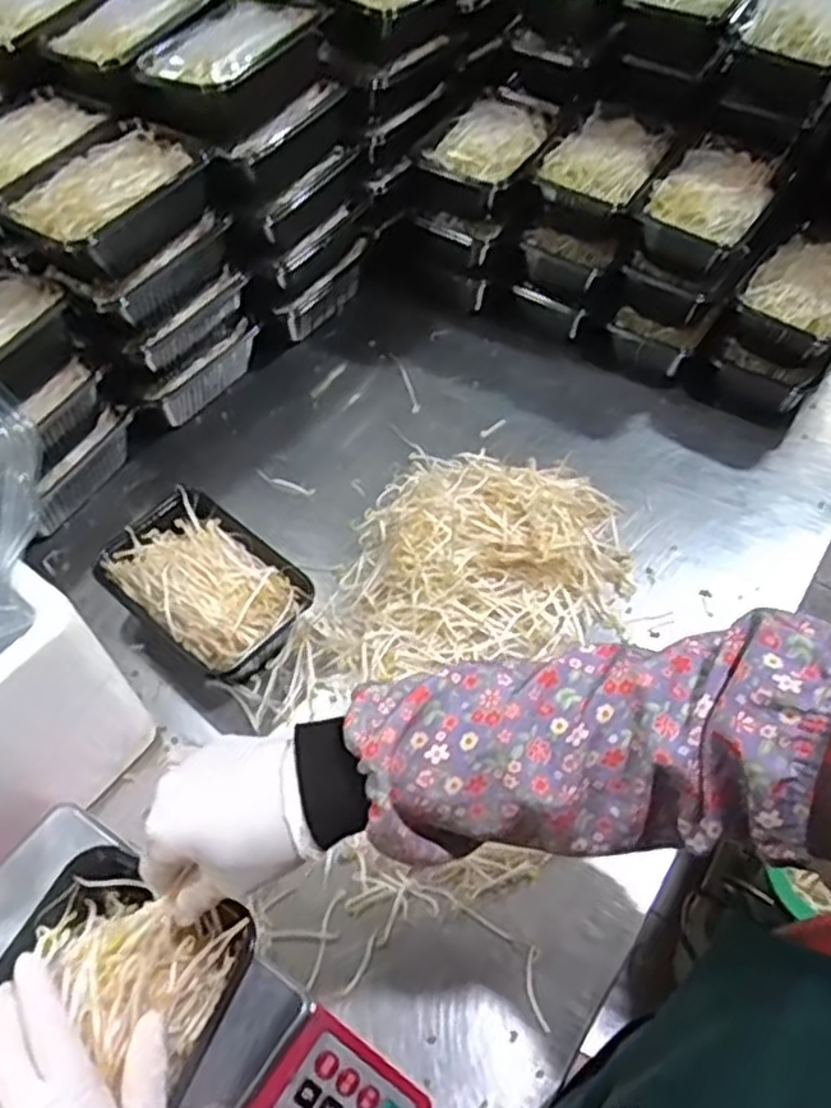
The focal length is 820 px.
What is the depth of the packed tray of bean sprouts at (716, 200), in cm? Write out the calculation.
Endpoints: (748, 151), (661, 266)
Real span: about 15.1 cm
Span in the image = sqrt((748 - 661)^2 + (266 - 151)^2) = 144 px
Distance = focal length * real span / span in the image = 820 * 15.1 / 144 = 86.0 cm
